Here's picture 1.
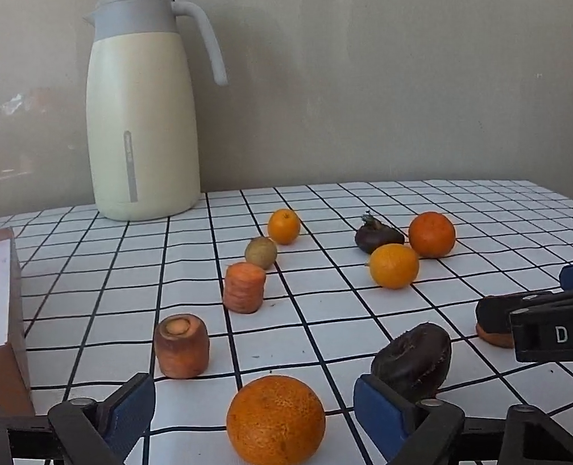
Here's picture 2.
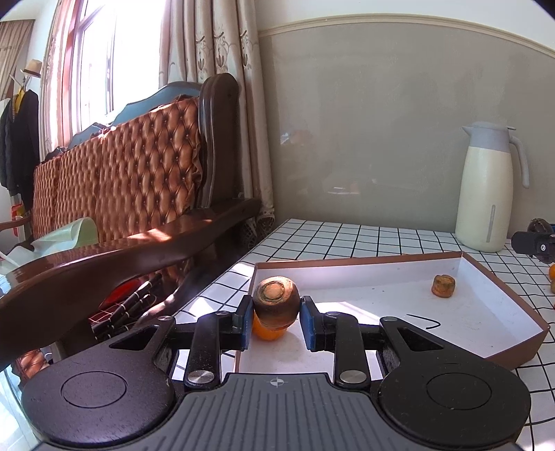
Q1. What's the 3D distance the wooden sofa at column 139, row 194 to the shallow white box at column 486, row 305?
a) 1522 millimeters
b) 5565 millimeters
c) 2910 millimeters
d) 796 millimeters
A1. d

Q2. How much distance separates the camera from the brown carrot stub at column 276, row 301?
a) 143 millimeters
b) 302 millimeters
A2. a

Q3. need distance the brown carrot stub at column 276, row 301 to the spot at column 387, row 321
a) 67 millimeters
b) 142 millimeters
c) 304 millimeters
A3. a

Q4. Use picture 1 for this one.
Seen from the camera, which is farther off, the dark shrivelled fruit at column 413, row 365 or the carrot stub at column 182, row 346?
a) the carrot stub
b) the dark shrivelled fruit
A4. a

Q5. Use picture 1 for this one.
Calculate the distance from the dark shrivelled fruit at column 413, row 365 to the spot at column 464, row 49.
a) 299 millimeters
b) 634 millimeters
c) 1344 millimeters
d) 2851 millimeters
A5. b

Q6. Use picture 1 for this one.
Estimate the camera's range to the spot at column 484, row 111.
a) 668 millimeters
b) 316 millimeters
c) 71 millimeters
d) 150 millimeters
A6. a

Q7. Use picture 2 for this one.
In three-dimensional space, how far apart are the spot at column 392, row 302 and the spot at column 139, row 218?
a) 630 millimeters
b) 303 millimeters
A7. a

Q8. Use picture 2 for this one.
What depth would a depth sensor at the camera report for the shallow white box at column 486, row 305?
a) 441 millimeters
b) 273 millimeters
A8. b

